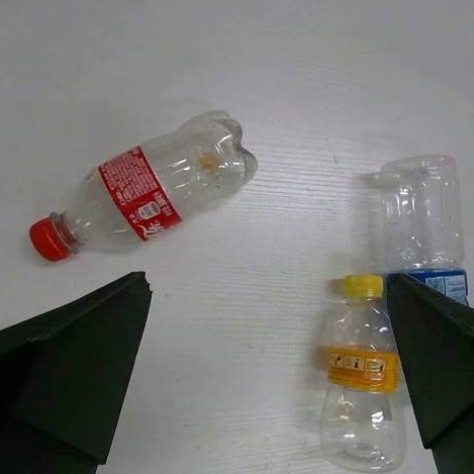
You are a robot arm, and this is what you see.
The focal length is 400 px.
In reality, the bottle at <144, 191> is 2.2 inches wide.
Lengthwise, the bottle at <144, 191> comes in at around 6.0 inches.
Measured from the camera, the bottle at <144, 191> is 10.0 inches away.
